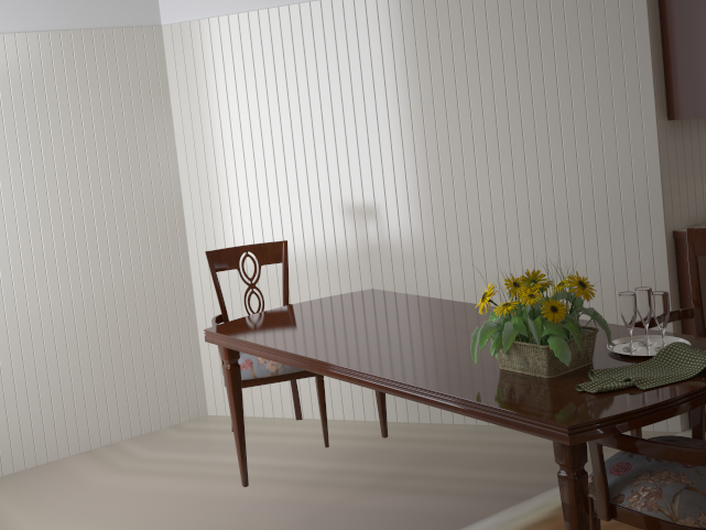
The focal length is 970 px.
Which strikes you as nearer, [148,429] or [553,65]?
[553,65]

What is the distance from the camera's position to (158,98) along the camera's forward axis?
182 inches

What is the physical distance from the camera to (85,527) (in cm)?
369

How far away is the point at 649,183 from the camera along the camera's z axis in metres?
3.99

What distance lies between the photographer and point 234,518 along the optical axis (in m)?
3.66

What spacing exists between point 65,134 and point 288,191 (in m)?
1.06

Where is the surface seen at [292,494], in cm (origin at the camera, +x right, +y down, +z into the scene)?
(-24, 88, 384)

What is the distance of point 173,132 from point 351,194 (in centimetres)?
97

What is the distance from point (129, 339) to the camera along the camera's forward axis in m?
4.63

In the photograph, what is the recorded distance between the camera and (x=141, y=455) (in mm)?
4419

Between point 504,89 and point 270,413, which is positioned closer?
point 504,89

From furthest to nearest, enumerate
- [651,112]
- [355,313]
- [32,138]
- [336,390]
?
1. [336,390]
2. [32,138]
3. [651,112]
4. [355,313]

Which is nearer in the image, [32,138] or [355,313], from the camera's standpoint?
[355,313]

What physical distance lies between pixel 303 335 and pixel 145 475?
1.47 metres

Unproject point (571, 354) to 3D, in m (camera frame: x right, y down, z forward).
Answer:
(0.51, 0.21, 2.36)

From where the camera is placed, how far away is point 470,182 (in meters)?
4.24

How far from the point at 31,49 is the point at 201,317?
1534mm

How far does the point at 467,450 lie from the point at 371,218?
1.08 metres

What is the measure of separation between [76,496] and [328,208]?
65.1 inches

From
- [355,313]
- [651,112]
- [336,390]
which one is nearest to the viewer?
[355,313]

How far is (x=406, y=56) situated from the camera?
422 cm

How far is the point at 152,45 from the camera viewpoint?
4.59 m

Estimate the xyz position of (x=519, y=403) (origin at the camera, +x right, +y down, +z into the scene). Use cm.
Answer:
(37, 31, 224)
